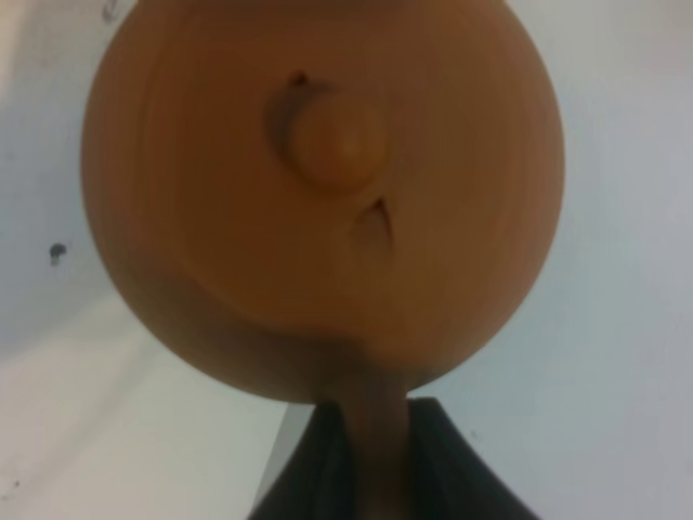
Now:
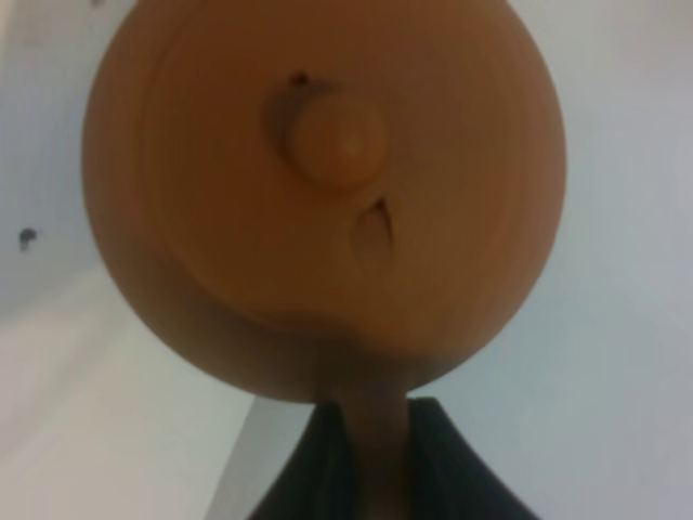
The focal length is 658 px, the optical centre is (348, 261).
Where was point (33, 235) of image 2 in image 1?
[62, 250]
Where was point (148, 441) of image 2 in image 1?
[189, 446]
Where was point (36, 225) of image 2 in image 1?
[64, 240]
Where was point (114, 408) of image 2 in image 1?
[152, 416]
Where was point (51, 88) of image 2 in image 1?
[68, 108]
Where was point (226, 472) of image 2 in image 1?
[267, 473]
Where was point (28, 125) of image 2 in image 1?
[49, 146]
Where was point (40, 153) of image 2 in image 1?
[63, 172]
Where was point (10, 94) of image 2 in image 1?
[29, 117]
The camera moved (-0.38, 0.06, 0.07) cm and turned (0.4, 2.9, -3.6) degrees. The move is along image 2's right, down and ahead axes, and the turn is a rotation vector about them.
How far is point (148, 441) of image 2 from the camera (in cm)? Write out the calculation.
Same point in image 1: (189, 446)
Lens distortion: small
Without the rotation = (189, 446) rotated by (-0.4, -2.9, 3.6) degrees = (141, 442)
Shift in x = 141 - 148 = -7 px, too small to triangulate
Depth ≈ 28.8 cm
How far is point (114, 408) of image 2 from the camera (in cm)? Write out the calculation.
Same point in image 1: (152, 416)
Lens distortion: small
Without the rotation = (152, 416) rotated by (-0.4, -2.9, 3.6) degrees = (105, 410)
Shift in x = 105 - 114 = -9 px, too small to triangulate
Depth ≈ 26.3 cm
